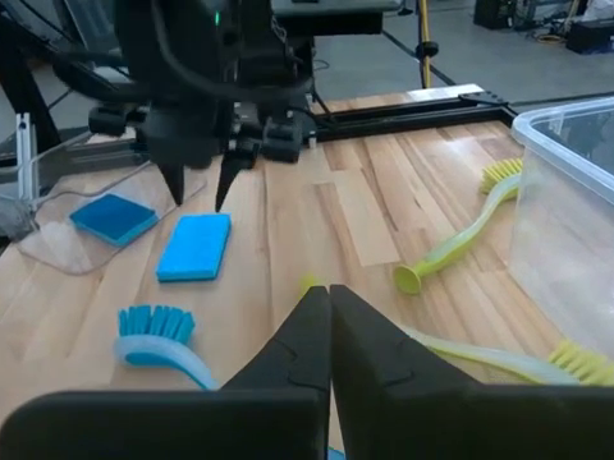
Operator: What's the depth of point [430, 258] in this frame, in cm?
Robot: 40.0 centimetres
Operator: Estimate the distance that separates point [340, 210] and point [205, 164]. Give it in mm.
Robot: 240 millimetres
